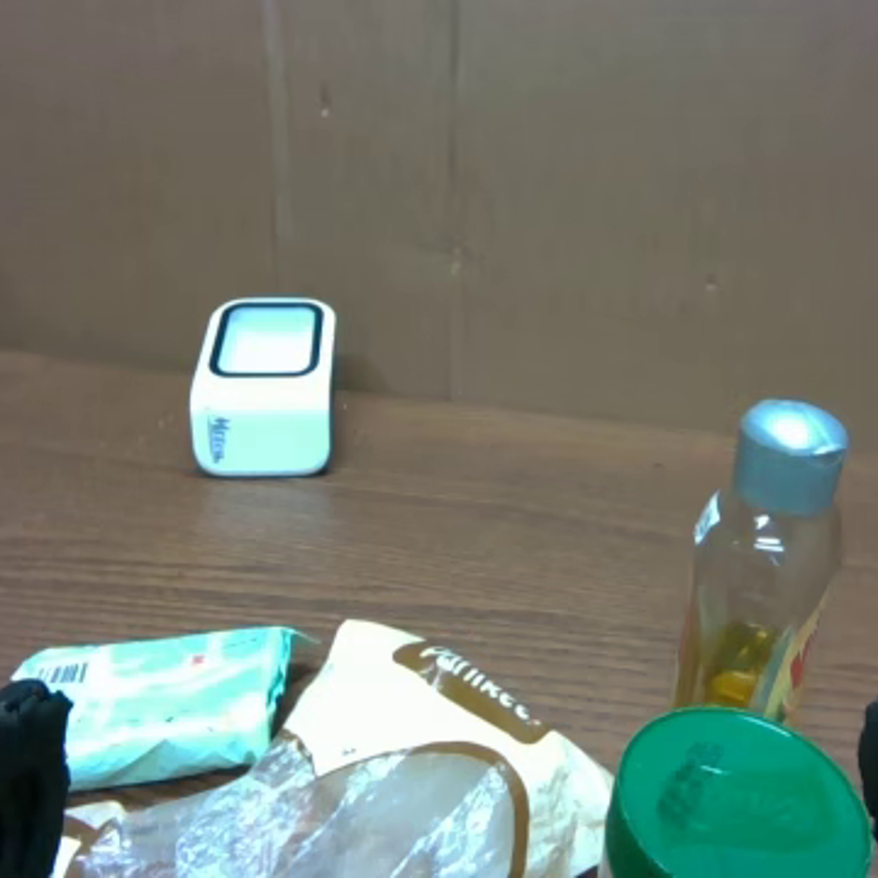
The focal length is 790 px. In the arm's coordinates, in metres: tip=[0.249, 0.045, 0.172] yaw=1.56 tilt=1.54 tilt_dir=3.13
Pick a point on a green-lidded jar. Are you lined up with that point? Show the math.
Green-lidded jar: pixel (737, 803)
Spot straight below the gripper: below the picture
Offset right in the picture: about 0.069 m
Offset up in the picture: about 0.074 m
Picture right, in the arm's axes = (cos(yaw), sin(yaw)) = (cos(1.56), sin(1.56)) = (0.011, 1.000)
Picture up, in the arm's axes = (-sin(yaw), cos(yaw)) = (-1.000, 0.011)
Move = offset right * picture right + offset up * picture up = 0.069 * (0.011, 1.000) + 0.074 * (-1.000, 0.011) = (-0.073, 0.070) m
Target = tip + move = (0.249, 0.045) + (-0.073, 0.070) = (0.176, 0.115) m
Length of the move = sqrt((-0.073)^2 + 0.070^2) = 0.101 m
Lined up (within 0.02 m)? 0.101 >= 0.02, so no
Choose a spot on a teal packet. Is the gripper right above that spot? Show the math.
Teal packet: pixel (174, 696)
Spot straight below the gripper: below the picture
Offset right in the picture: about -0.118 m
Offset up in the picture: about 0.164 m
Picture right, in the arm's axes = (cos(yaw), sin(yaw)) = (cos(1.56), sin(1.56)) = (0.011, 1.000)
Picture up, in the arm's axes = (-sin(yaw), cos(yaw)) = (-1.000, 0.011)
Move = offset right * picture right + offset up * picture up = -0.118 * (0.011, 1.000) + 0.164 * (-1.000, 0.011) = (-0.165, -0.116) m
Target = tip + move = (0.249, 0.045) + (-0.165, -0.116) = (0.084, -0.071) m
Length of the move = sqrt((-0.165)^2 + (-0.116)^2) = 0.202 m
Lined up (within 0.02 m)? 0.202 >= 0.02, so no
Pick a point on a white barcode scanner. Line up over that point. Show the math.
White barcode scanner: pixel (259, 406)
Spot straight below the gripper: below the picture
Offset right in the picture: about -0.141 m
Offset up in the picture: about 0.390 m
Picture right, in the arm's axes = (cos(yaw), sin(yaw)) = (cos(1.56), sin(1.56)) = (0.011, 1.000)
Picture up, in the arm's axes = (-sin(yaw), cos(yaw)) = (-1.000, 0.011)
Move = offset right * picture right + offset up * picture up = -0.141 * (0.011, 1.000) + 0.390 * (-1.000, 0.011) = (-0.392, -0.137) m
Target = tip + move = (0.249, 0.045) + (-0.392, -0.137) = (-0.143, -0.092) m
Length of the move = sqrt((-0.392)^2 + (-0.137)^2) = 0.415 m
Already lined up (within 0.02 m)? 0.415 >= 0.02, so no
